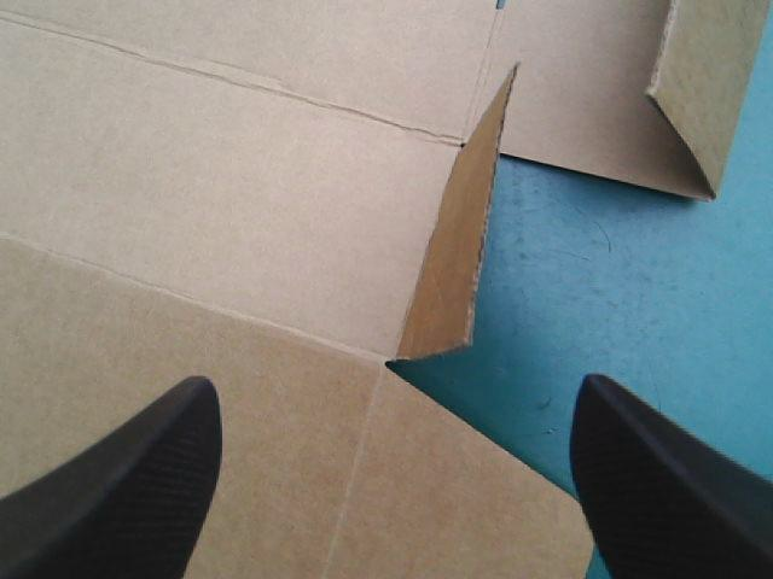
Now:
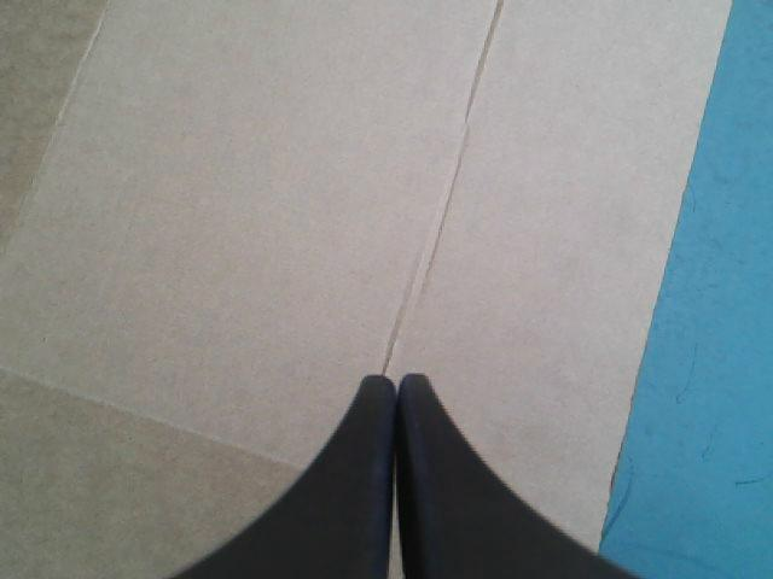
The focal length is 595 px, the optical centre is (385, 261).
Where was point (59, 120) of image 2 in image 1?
out of view
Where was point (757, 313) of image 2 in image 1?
[708, 330]
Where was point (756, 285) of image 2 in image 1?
[698, 302]
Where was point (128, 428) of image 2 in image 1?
out of view
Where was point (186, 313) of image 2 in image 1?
hidden
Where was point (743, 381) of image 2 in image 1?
[715, 404]
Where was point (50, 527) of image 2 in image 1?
out of view
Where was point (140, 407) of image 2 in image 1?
out of view
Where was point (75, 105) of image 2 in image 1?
out of view
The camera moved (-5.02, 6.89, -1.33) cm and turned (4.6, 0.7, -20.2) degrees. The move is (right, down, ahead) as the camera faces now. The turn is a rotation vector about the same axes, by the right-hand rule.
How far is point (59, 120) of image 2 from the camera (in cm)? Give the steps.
Same point in image 1: out of view, so can't triangulate
Depth by eye ≈ 29.2 cm
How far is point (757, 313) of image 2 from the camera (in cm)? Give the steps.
Same point in image 1: (708, 330)
Lens distortion: small
Corrected for the turn = (708, 330) rotated by (-4.6, -0.7, 20.2) degrees = (653, 486)
Disparity in y = 486 − 313 = 173 px
Pixels from centre = 486 − 261 = 225 px
Depth = (focal length × move down − pixels from centre × move ahead) / disparity = (595 × 6.89 − 225 × (-1.33)) / 173 = (4099.55 − (-299.25)) / 173 = 4398.8 / 173 = 25.4 cm
